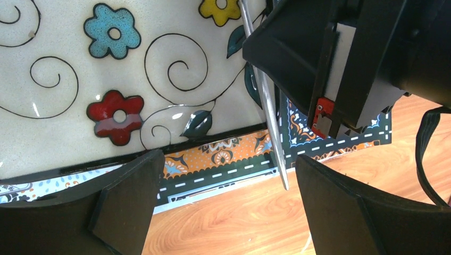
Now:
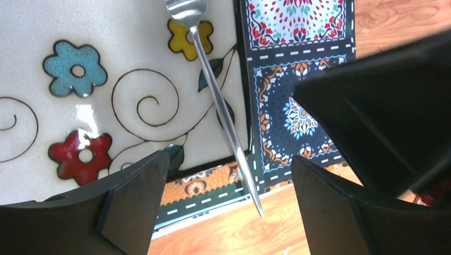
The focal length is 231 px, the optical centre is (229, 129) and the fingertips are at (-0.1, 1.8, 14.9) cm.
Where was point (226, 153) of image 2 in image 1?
[253, 121]
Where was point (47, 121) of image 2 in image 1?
[86, 81]
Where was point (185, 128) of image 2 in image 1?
[213, 94]
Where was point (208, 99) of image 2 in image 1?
[236, 65]
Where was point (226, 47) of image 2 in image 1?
[255, 12]
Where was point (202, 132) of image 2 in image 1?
[229, 99]
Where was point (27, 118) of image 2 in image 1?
[69, 77]
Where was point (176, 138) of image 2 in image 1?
[204, 104]
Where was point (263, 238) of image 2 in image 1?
[288, 216]
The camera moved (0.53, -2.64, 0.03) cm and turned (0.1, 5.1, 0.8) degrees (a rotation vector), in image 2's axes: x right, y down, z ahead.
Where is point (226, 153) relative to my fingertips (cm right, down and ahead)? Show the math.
In image 1: (253, 121)
Lens distortion: small
Corrected for the turn = (253, 121) rotated by (-0.1, -5.1, -0.8) degrees = (232, 121)
Disparity in y = 121 - 153 = -32 px
Pixels from centre = 121 - 129 = -8 px
Depth = (focal length × move down - pixels from centre × move ahead) / disparity = (231 × (-2.64) - (-8) × 0.03) / (-32) = (-609.84 - (-0.24)) / (-32) = -609.6 / (-32) = 19.1 cm
Right of the camera = (x - centre x) × depth / focal length = (226 - 229) × 19.1 / 231 = -0.2 cm
Down from the camera = (y - centre y) × depth / focal length = (153 - 129) × 19.1 / 231 = 2.0 cm
Offset = (right, down, depth) - fingertips = (-0.2, 2.0, 19.1) - (-0.1, 1.8, 14.9) = (-0.1, 0.2, 4.2) cm
Between the fingers? no
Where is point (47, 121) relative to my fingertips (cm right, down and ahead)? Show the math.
In image 1: (86, 81)
Lens distortion: small
Corrected for the turn = (86, 81) rotated by (-0.1, -5.1, -0.8) degrees = (55, 81)
Disparity in y = 81 - 121 = -40 px
Pixels from centre = 81 - 129 = -48 px
Depth = (focal length × move down - pixels from centre × move ahead) / disparity = (231 × (-2.64) - (-48) × 0.03) / (-40) = (-609.84 - (-1.44)) / (-40) = -608.4 / (-40) = 15.2 cm
Right of the camera ≈ -12.2 cm
Down from the camera ≈ -0.6 cm
Offset = (right, down, depth) - fingertips = (-12.2, -0.6, 15.2) - (-0.1, 1.8, 14.9) = (-12.1, -2.4, 0.3) cm
Between the fingers? no
